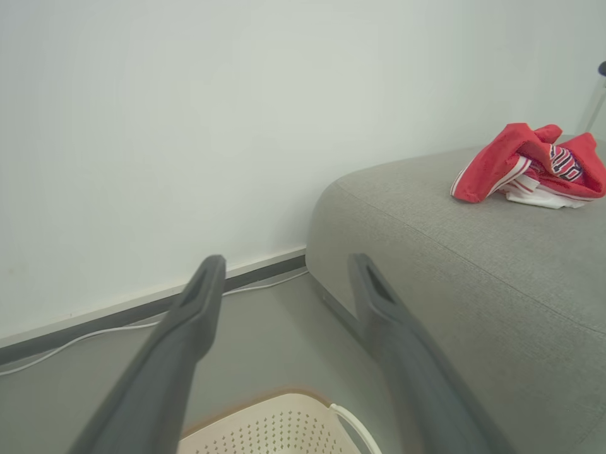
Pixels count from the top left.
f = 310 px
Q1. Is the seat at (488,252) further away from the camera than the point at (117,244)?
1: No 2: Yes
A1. 1

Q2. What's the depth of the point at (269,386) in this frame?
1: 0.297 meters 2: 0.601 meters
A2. 2

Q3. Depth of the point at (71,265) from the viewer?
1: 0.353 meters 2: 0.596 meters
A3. 2

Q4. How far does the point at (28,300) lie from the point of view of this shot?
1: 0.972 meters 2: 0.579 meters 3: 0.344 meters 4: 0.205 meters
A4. 2

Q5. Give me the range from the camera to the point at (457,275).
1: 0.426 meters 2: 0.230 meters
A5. 1

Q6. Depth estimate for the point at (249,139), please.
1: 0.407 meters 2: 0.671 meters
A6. 2

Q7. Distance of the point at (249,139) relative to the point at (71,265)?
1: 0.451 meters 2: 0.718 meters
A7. 1

